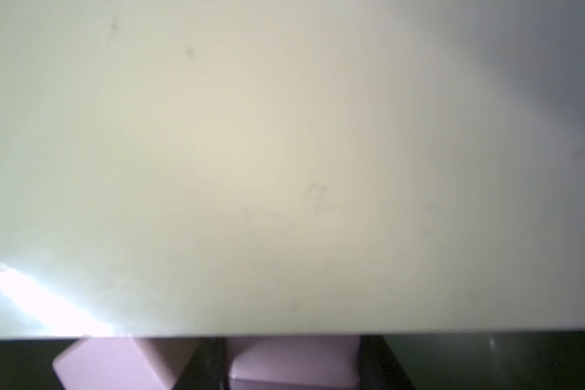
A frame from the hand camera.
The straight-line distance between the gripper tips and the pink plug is 0.9 centimetres.
